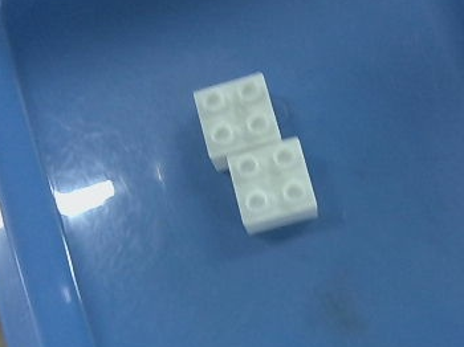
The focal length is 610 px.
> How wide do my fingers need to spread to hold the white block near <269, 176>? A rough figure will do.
3 cm
